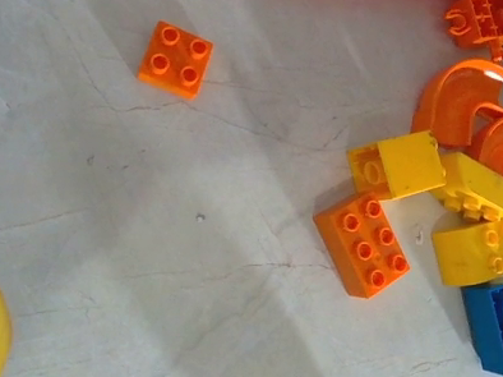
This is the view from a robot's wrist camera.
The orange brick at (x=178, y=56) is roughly 0.031 m across.
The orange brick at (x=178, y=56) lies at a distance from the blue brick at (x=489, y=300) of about 0.221 m.
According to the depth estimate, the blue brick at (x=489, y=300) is 0.283 m from the camera.
